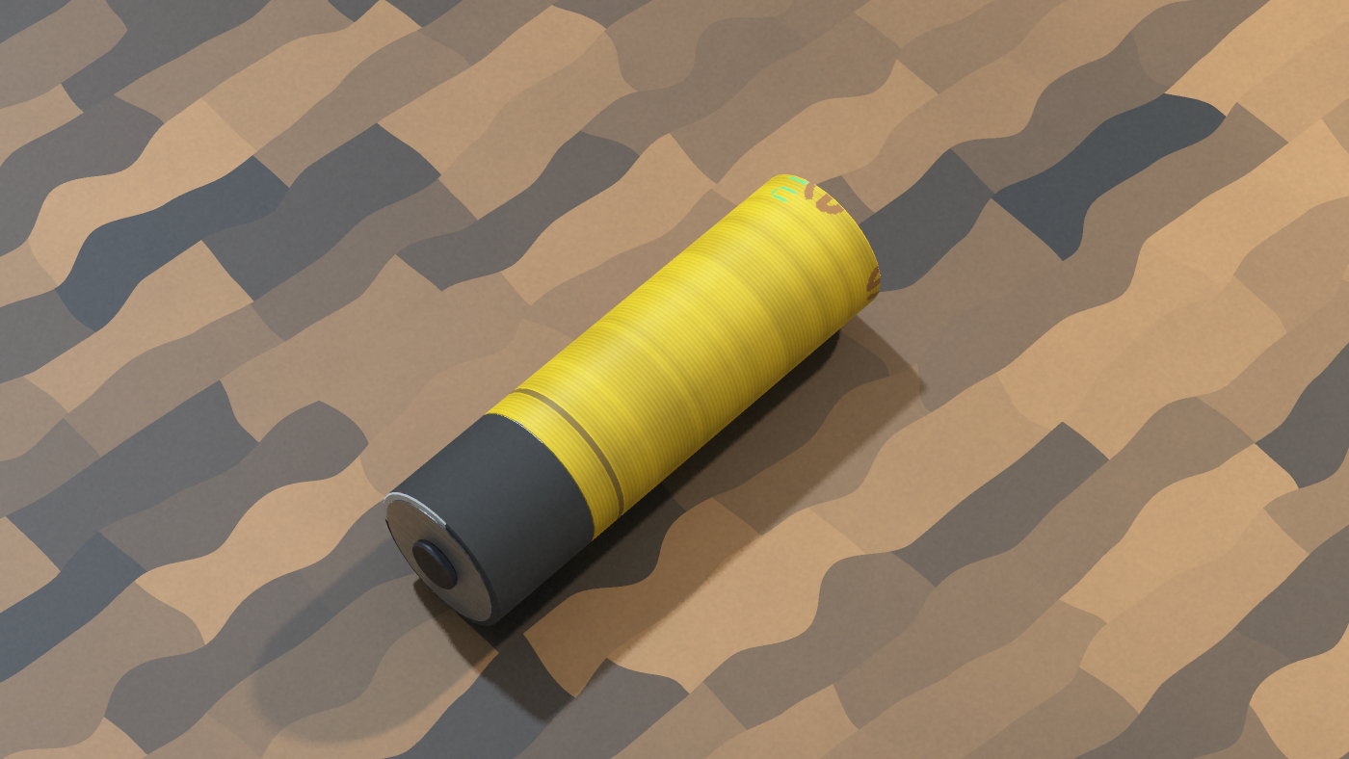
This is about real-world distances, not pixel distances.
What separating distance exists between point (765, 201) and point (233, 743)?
98 mm

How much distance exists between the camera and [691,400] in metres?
0.467

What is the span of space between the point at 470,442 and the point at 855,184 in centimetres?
7.7

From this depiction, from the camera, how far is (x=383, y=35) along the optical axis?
523 millimetres

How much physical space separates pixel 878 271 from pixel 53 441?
110mm

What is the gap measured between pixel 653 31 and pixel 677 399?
0.077 m

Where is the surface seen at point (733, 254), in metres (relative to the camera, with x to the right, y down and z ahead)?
(0.008, -0.016, 0.475)

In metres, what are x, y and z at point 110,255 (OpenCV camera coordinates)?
(-0.076, -0.017, 0.501)

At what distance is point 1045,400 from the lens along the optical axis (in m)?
0.487

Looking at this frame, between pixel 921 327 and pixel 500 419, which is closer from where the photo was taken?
pixel 500 419

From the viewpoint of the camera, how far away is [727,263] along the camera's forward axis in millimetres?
474

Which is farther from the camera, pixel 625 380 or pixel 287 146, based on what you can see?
pixel 287 146

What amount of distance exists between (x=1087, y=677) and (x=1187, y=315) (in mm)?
58

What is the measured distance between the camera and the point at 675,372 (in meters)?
0.466

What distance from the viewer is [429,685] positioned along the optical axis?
463 millimetres

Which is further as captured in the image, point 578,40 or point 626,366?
point 578,40

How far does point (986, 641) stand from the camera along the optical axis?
1.530ft

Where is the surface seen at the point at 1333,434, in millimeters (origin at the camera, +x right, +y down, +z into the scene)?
(86, 7, 484)

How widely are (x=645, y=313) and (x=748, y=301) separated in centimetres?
1.3

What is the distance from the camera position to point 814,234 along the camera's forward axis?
1.566 feet

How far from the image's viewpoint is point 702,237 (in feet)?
1.578
